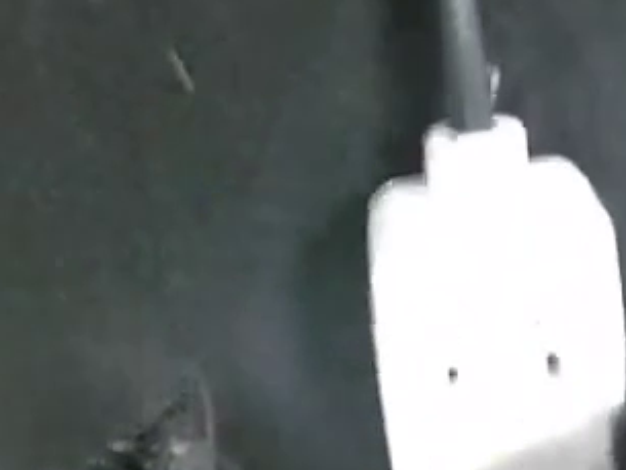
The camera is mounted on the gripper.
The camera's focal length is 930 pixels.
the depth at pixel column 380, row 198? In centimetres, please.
12 centimetres.

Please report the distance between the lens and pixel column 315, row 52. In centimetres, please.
12 centimetres.

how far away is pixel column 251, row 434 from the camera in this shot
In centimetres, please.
14 centimetres.

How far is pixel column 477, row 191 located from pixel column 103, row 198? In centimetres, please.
5 centimetres.

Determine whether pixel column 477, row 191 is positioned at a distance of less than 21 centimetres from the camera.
Yes.

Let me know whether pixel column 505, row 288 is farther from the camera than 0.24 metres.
No.

